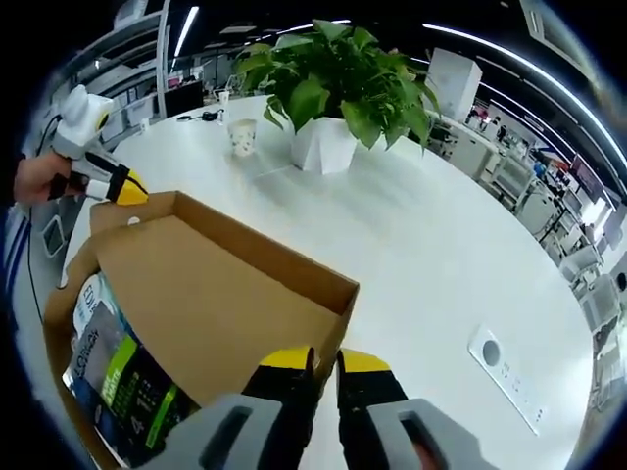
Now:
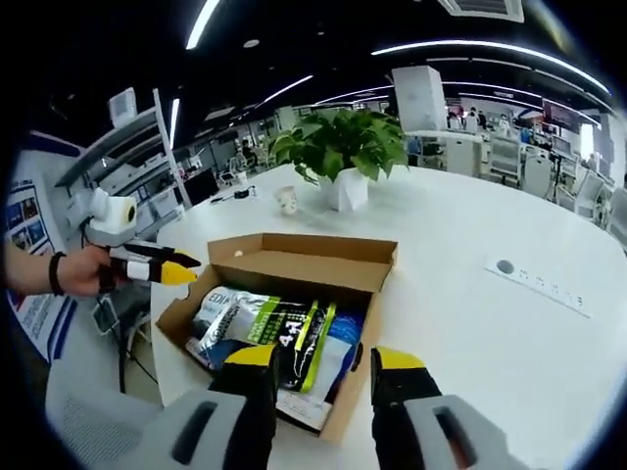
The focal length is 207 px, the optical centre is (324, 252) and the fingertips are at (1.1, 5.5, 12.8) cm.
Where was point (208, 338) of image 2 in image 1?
[73, 366]
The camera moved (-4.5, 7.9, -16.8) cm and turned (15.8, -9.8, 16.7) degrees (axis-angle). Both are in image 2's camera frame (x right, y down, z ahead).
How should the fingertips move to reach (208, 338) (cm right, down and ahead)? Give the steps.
Match in image 1: (73, 366)
Lens distortion: too large to triangulate
Depth ≈ 21.7 cm
Right of the camera ≈ -14.8 cm
Down from the camera ≈ 10.9 cm
From the fingertips = (right, down, depth) − fingertips = (-14.8, 10.9, 21.7) − (1.1, 5.5, 12.8) = (-15.9, 5.4, 8.9) cm
Would the fingertips close on that exact spot? no
